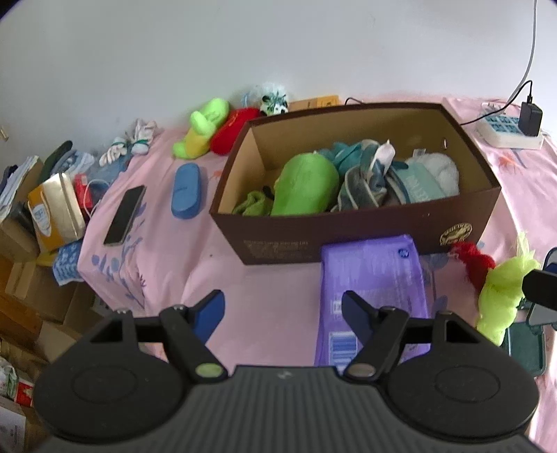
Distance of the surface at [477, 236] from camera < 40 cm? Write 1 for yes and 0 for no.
1
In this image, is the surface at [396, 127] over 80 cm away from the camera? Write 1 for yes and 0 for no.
0
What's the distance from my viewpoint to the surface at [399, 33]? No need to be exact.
around 42 cm
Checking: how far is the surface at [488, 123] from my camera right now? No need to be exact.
around 37 cm
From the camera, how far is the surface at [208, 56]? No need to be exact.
around 52 cm
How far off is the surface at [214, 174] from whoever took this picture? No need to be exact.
around 52 cm
